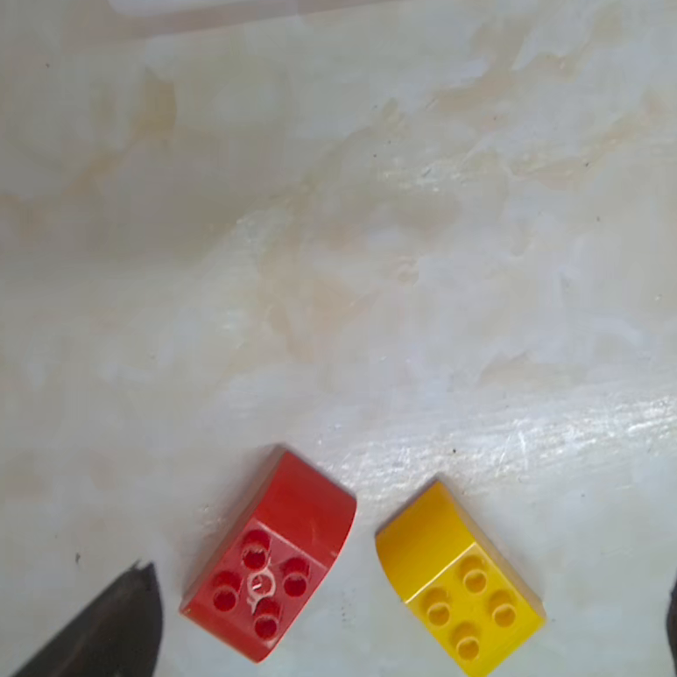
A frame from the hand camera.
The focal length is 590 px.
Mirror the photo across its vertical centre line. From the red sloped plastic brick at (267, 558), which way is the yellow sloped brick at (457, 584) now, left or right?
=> left
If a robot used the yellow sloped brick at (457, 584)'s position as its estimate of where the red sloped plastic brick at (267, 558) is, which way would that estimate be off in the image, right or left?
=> right
